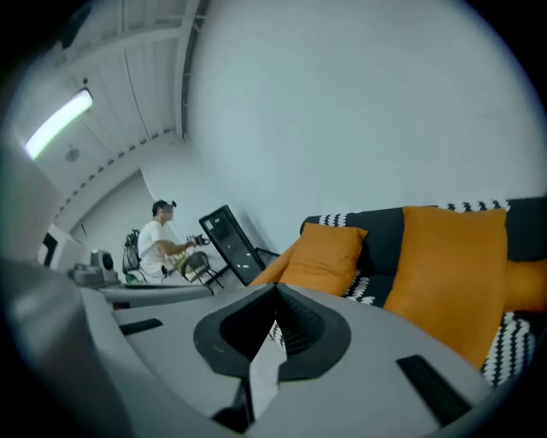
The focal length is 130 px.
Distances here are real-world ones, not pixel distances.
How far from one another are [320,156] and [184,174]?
2.42 meters

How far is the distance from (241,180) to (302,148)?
0.87 m

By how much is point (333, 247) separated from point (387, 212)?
0.29m

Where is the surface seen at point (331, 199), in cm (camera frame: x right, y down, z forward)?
(31.6, -10.7, 69.4)

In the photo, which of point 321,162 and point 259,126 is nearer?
point 321,162

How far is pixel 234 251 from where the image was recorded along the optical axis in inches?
60.81

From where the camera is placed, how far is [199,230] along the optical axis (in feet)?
7.04

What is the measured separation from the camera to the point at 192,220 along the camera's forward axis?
2.09 metres

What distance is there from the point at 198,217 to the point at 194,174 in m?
0.80

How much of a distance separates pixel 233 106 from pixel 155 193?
6.809 feet

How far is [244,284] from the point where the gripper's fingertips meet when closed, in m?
1.84

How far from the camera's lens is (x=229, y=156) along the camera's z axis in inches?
49.88

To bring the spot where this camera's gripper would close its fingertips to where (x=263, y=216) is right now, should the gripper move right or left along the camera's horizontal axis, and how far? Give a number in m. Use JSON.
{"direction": "left", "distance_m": 0.123}

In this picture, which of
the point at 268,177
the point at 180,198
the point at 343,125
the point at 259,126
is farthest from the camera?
the point at 180,198

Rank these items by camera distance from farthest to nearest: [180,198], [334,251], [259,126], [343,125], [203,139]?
[180,198]
[203,139]
[259,126]
[334,251]
[343,125]

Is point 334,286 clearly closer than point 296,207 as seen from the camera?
Yes

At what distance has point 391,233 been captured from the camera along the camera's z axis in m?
0.44

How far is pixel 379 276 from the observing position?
1.598ft

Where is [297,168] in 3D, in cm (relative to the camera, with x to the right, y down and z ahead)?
(13.1, -30.7, 74.8)

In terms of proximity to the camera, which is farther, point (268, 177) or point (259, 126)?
point (268, 177)

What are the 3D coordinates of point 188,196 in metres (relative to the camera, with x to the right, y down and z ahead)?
(-1.563, -0.402, 2.055)

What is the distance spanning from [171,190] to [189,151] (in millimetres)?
806

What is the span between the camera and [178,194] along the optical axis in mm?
1971

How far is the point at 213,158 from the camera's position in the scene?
159.9 cm

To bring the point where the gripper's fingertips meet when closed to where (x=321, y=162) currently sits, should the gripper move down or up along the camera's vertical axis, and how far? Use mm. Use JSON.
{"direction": "up", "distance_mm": 342}

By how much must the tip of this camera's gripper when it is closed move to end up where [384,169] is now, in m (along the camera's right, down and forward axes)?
(0.443, -0.249, 0.303)

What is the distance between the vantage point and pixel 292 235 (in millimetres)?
1205
